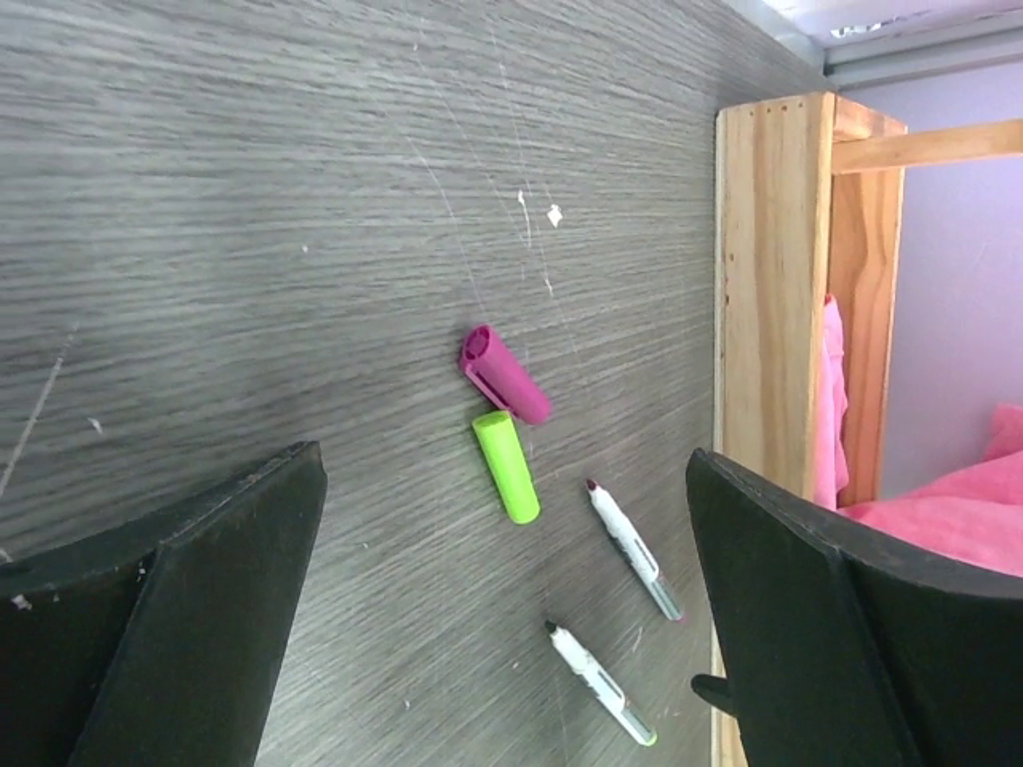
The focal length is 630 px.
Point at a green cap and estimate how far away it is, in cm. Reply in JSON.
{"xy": [496, 430], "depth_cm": 18.9}
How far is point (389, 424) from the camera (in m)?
0.170
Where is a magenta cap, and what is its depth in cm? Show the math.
Position in the image: (488, 363)
Edge pixels: (485, 393), (520, 365)
Span in the image = √((520 - 485)² + (393 - 365)²) = 45 px
Real span ≈ 1.4 cm
Distance from the camera = focal length × real span / span in the image = 630 × 1.4 / 45 = 19.6 cm
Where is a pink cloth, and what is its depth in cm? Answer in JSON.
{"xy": [828, 456], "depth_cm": 35.9}
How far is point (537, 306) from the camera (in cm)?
21.5
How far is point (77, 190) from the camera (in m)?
0.109
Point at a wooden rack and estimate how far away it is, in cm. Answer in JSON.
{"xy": [811, 166], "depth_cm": 29.2}
